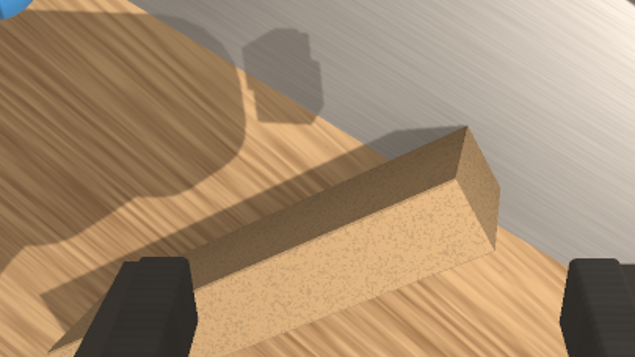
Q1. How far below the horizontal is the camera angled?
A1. 63 deg

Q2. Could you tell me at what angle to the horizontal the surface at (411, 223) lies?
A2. 0 deg

